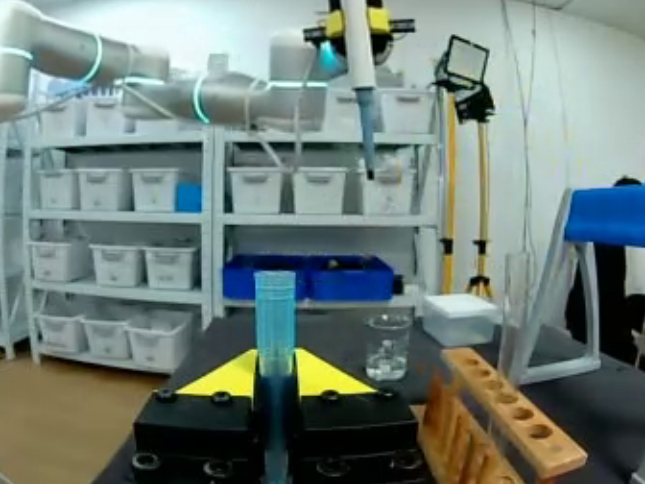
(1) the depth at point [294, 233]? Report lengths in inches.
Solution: 100.6 in or so.
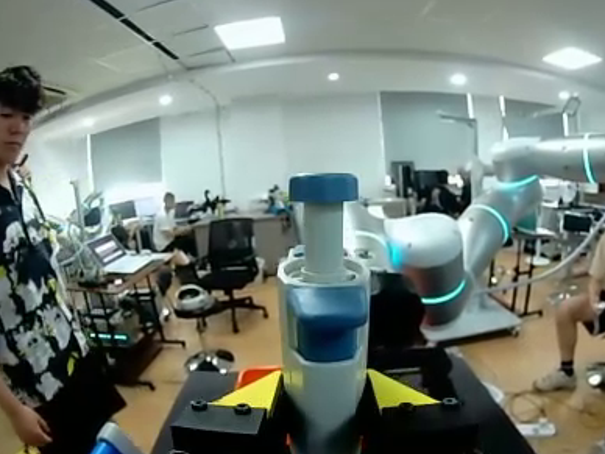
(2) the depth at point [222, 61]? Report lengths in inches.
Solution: 135.8 in or so.
